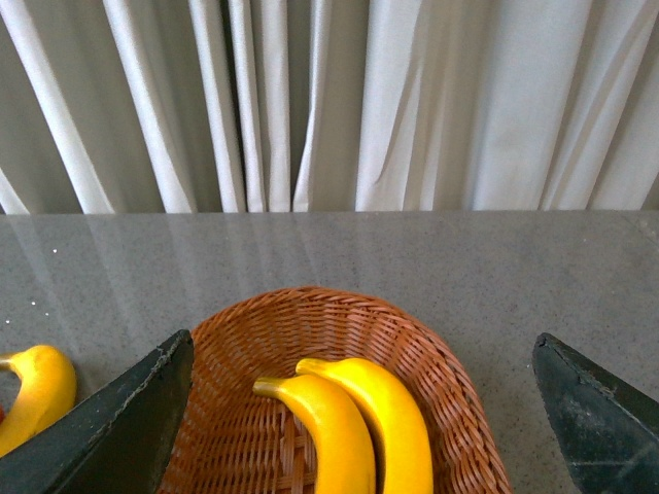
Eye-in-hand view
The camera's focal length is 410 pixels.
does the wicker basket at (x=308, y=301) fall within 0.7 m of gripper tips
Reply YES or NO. YES
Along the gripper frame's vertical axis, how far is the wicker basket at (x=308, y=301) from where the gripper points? 0.151 m down
